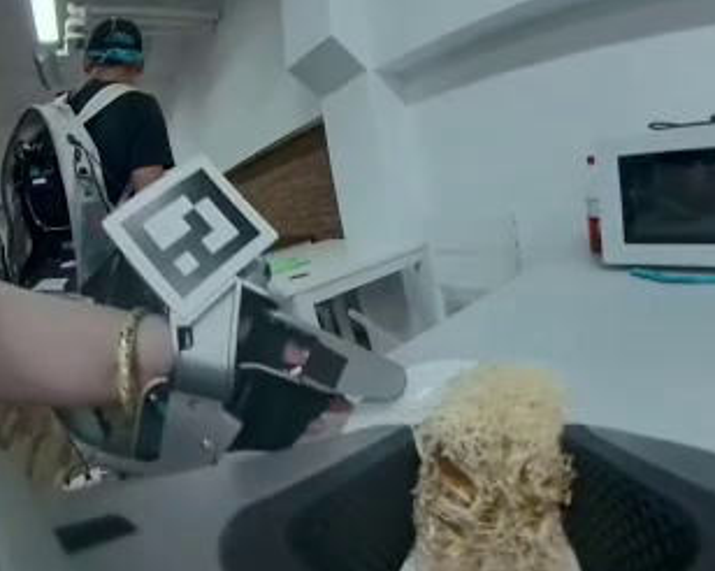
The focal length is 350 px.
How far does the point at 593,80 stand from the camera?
2.546ft

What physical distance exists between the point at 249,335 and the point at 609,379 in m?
0.309

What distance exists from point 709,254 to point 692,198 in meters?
0.099

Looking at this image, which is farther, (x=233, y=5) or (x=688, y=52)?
(x=233, y=5)

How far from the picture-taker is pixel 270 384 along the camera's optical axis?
0.210 metres

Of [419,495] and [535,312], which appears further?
[535,312]

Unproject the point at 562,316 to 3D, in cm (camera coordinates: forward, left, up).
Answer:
(42.5, -27.8, -4.9)

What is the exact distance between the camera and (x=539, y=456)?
8.9cm

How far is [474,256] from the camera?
1.015 metres

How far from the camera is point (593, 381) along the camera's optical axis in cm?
27.8

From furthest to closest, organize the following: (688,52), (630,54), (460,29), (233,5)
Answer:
(233,5)
(460,29)
(630,54)
(688,52)

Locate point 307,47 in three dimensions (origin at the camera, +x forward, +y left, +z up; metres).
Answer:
(1.367, 0.274, 0.990)

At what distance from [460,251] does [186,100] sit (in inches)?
158.94

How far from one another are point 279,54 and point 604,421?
8.084 feet

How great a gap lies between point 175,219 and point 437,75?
4.595 ft

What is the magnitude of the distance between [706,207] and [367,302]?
160.1 centimetres

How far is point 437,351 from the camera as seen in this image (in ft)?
1.458

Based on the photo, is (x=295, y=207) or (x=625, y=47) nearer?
(x=625, y=47)

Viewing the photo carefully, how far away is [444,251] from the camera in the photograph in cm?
112.1

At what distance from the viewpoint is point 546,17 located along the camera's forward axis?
81.7 cm

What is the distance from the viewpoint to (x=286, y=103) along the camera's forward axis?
2076 mm

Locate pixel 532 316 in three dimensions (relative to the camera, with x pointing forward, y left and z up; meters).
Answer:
(0.454, -0.244, -0.049)

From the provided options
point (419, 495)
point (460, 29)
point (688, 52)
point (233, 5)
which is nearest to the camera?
point (419, 495)
